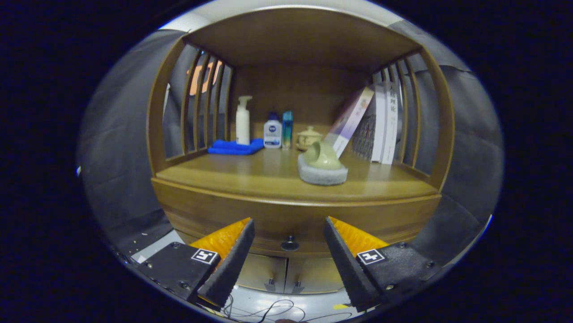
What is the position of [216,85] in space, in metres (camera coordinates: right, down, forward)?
(-0.243, -0.293, 0.357)

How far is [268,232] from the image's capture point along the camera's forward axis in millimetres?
176

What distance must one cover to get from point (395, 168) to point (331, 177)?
224 millimetres

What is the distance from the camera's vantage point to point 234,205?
16.6cm

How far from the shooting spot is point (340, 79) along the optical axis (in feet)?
1.36

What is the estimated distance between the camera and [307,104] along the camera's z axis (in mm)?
459

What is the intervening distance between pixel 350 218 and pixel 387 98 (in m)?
0.35

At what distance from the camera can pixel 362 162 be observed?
0.34 m

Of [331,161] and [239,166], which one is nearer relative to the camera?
[331,161]

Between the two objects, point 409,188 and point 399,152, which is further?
point 399,152

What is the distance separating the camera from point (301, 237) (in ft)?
0.57

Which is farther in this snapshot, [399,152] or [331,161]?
[399,152]

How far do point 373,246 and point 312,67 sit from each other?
57.8 centimetres

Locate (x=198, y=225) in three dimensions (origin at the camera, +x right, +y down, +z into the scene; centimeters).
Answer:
(-16.2, 12.4, 19.0)

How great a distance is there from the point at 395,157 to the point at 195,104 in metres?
0.57

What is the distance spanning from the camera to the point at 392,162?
0.33 metres

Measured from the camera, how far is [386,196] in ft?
0.52
